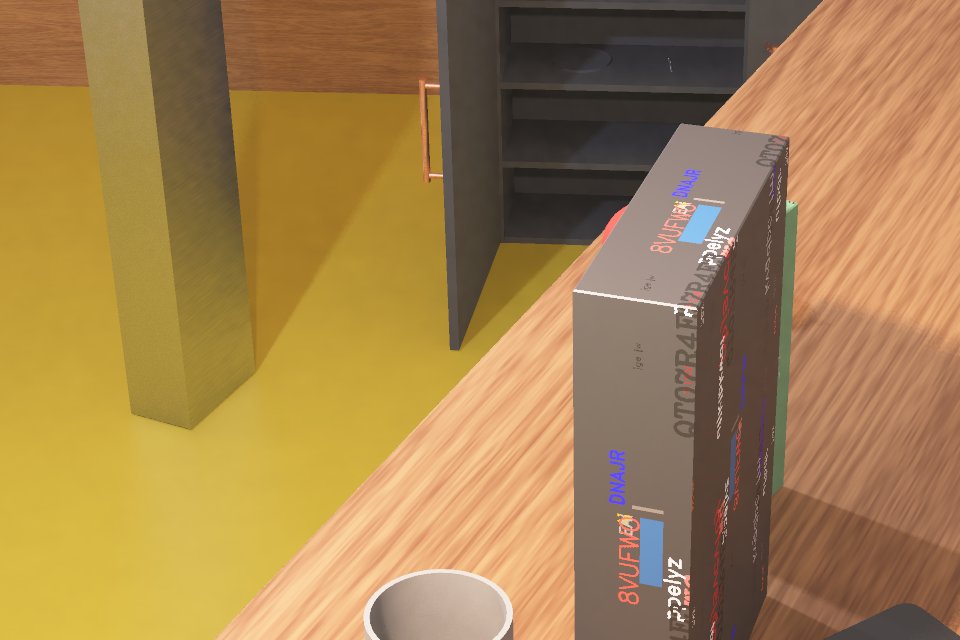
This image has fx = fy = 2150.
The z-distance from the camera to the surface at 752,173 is 105 cm.
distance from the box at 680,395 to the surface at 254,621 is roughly 37 cm
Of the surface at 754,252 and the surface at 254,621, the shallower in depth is the surface at 754,252.
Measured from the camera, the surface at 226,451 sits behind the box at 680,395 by 198 cm.
